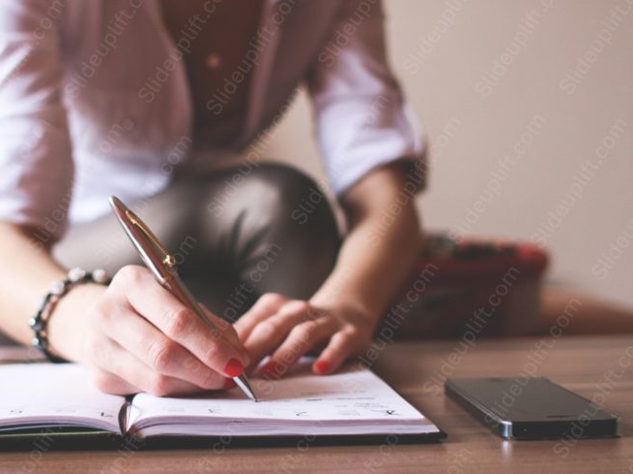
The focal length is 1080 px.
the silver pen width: 0.012 meters
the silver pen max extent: 0.129 meters
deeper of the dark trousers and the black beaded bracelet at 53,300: the dark trousers
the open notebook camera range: 0.526 meters
